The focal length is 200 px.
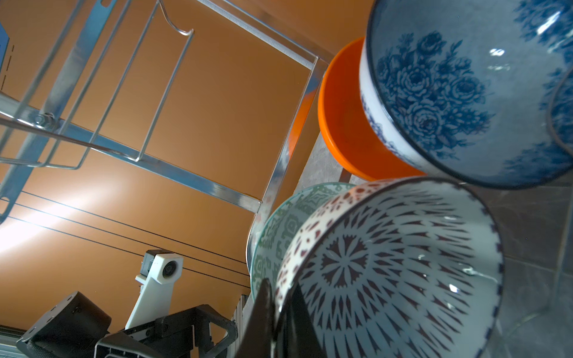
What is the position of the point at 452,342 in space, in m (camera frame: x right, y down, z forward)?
(0.087, 0.080, 0.112)

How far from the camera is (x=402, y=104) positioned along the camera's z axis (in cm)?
14.1

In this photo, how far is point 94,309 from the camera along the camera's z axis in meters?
0.270

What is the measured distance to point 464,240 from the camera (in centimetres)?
10.7

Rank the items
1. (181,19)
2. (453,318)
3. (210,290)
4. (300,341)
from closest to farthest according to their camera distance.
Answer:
(300,341)
(453,318)
(181,19)
(210,290)

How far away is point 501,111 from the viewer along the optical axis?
0.130 meters

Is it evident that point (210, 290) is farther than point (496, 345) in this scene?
Yes

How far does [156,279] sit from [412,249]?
290mm

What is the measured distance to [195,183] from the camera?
175mm

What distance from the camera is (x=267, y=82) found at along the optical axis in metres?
0.576

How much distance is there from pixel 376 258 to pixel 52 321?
0.360 m

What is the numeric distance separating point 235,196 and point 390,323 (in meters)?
0.142

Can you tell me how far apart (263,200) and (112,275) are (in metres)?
0.674

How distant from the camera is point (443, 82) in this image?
14.3 centimetres

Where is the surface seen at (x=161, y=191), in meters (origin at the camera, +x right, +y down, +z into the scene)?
(-0.360, 0.032, 0.568)

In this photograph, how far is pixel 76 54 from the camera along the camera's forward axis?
147 millimetres

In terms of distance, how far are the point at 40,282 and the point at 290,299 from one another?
86.1 centimetres

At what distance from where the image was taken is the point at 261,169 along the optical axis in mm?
617

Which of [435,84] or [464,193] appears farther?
[435,84]

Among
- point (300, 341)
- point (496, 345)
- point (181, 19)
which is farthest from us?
point (181, 19)

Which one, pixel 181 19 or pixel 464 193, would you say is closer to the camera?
pixel 464 193

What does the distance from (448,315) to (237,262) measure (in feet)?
2.049

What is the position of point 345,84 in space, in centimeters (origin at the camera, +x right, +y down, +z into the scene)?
(4.7, -7.1, 16.1)
